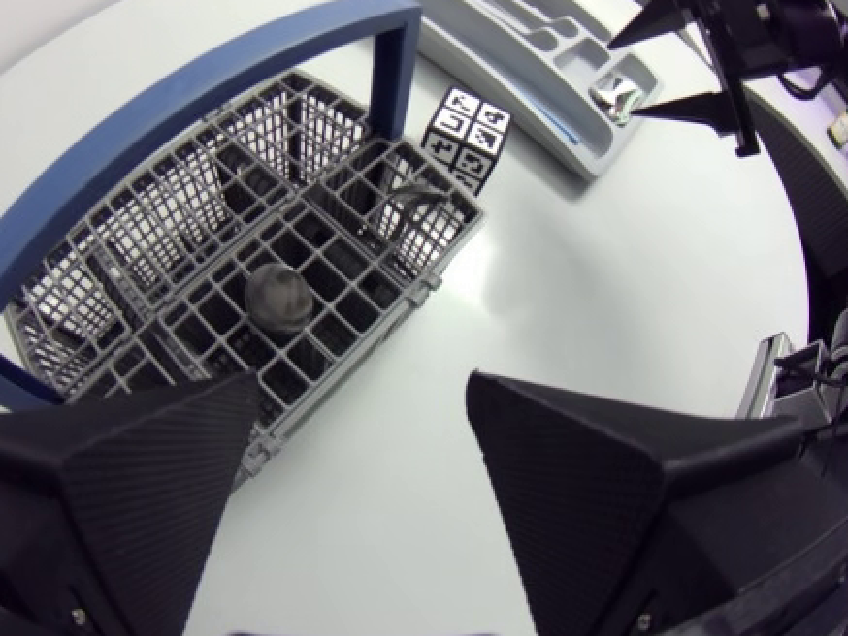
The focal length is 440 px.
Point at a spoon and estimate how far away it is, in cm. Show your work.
Location: (278, 299)
Edge pixels: (256, 272), (299, 332)
Size in pixels = sqrt((299 - 256)^2 + (332 - 272)^2) = 74 px
Real size ≈ 3.0 cm
Distance from the camera = focal length * real size / size in pixels = 440 * 3.0 / 74 = 17.8 cm
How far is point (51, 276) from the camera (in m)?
0.174
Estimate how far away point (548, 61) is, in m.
0.399
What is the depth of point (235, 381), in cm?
9.2
